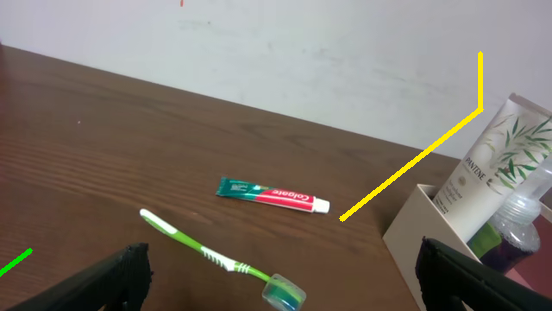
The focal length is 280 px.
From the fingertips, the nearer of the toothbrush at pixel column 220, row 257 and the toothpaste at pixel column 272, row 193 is the toothbrush.
